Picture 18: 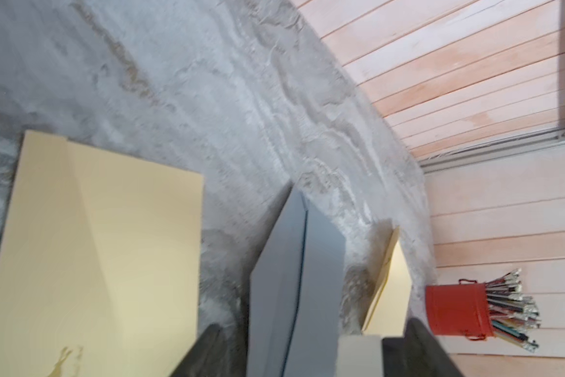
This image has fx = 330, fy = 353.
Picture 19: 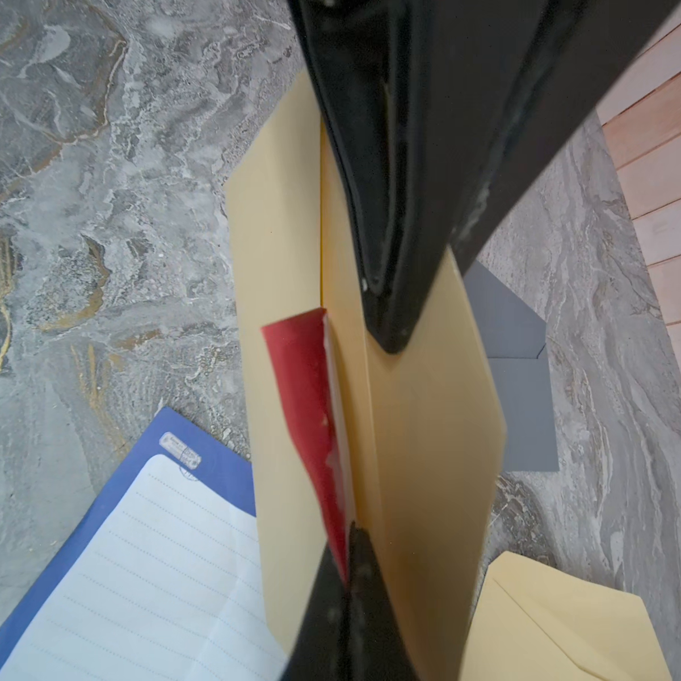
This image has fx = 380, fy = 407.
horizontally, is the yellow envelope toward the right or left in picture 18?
left
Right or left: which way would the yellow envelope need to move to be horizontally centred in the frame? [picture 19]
left
